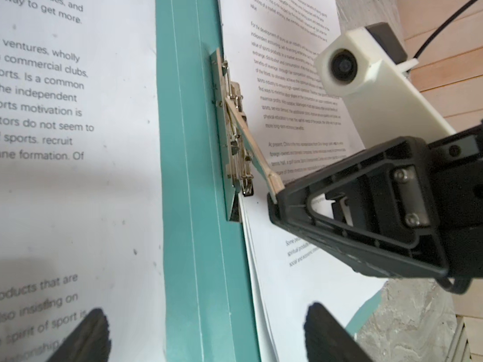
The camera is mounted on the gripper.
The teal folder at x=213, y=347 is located 3 in from the end effector's fingertips.
